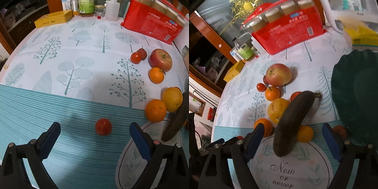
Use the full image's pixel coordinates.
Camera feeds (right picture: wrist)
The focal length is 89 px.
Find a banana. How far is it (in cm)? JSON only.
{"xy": [293, 120], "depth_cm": 13.6}
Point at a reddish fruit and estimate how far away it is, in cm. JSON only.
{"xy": [340, 130], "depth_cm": 11.9}
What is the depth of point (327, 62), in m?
0.222
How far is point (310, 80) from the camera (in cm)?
21.7
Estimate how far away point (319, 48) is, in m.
0.263
